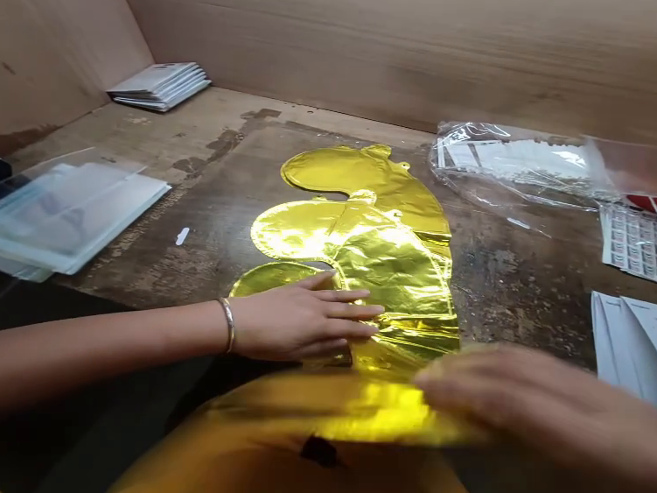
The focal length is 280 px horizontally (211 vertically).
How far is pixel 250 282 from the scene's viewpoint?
33.9 cm

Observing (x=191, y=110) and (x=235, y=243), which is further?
(x=191, y=110)

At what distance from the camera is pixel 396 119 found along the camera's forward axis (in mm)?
552

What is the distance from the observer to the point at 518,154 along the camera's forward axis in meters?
0.51

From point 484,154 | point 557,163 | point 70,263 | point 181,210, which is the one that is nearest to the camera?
point 70,263

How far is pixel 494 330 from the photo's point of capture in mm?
350

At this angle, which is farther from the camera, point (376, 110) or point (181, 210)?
point (376, 110)

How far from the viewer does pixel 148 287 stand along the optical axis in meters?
0.33

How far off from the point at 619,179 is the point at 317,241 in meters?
0.58

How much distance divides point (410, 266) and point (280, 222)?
19.6 cm

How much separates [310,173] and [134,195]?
0.851ft

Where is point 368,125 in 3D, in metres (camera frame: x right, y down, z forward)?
(0.085, -0.339, 0.555)

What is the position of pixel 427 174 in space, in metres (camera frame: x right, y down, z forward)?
(0.176, -0.169, 0.485)

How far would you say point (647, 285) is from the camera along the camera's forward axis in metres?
0.41

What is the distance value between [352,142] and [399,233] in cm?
26.8

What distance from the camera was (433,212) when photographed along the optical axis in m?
0.41

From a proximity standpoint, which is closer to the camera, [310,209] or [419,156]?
[310,209]

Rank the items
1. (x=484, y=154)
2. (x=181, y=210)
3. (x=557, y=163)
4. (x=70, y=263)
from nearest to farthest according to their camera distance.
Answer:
(x=70, y=263)
(x=181, y=210)
(x=557, y=163)
(x=484, y=154)

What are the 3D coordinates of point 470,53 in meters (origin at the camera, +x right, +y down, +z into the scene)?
(0.226, -0.403, 0.405)

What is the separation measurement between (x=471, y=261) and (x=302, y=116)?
484mm

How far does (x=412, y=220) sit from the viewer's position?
0.40m

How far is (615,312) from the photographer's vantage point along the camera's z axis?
14.49 inches

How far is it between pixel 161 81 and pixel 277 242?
48.8cm
